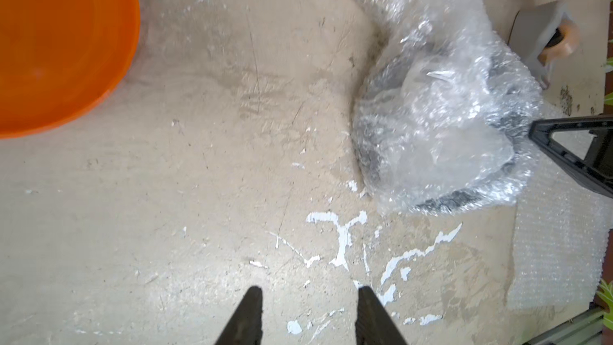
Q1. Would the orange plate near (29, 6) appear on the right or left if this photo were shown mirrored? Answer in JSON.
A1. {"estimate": "right"}

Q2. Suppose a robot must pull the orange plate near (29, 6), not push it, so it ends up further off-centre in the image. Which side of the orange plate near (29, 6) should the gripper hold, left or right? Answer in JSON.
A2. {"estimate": "left"}

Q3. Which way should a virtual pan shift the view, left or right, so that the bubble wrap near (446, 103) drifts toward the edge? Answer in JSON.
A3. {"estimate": "left"}

